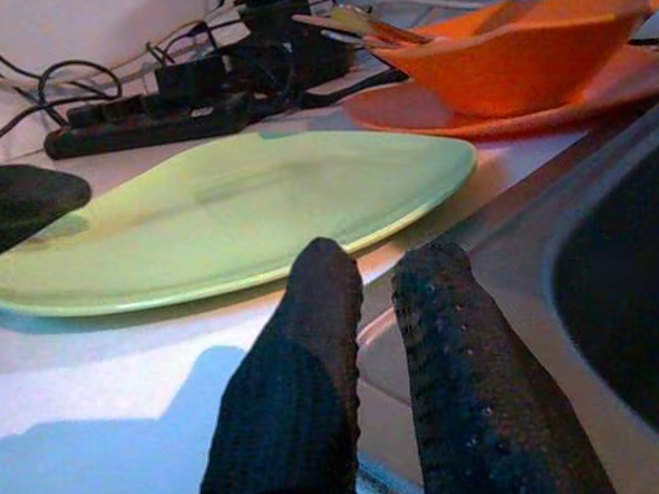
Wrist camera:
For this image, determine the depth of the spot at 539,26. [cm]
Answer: 25.9cm
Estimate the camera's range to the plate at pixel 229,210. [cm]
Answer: 28.3cm
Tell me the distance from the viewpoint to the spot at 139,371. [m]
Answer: 0.172m
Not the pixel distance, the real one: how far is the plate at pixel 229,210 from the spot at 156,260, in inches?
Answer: 2.3in
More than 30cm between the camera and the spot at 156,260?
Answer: No
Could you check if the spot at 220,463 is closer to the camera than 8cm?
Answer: Yes
